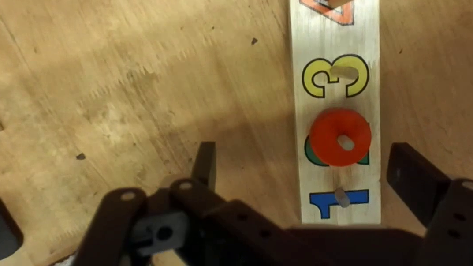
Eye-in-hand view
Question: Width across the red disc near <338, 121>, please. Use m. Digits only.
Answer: 0.036

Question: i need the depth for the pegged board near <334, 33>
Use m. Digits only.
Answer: 0.203

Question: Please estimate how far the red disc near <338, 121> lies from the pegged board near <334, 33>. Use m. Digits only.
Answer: 0.056

